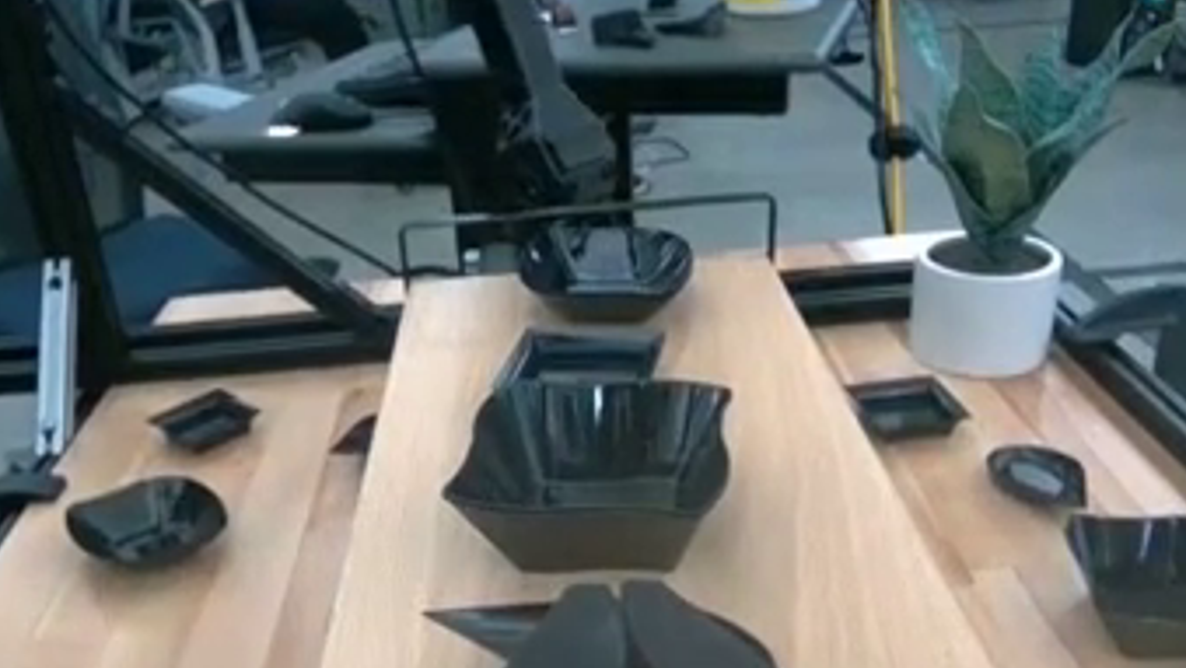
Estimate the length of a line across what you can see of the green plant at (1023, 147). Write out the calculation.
Real size ≈ 14.2 cm
Edges: (1011, 270), (1034, 51)
Size in the image = sqrt((1034 - 1011)^2 + (270 - 51)^2) = 220 px
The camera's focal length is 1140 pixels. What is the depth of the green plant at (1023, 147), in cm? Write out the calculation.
Distance = focal length * real size / size in the image = 1140 * 14.2 / 220 = 73.6 cm
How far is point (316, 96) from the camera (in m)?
1.380
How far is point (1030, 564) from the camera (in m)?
0.598
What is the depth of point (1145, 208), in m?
3.332
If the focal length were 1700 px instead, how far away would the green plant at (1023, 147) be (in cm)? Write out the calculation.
Distance = focal length * real size / size in the image = 1700 * 14.2 / 220 = 109.7 cm
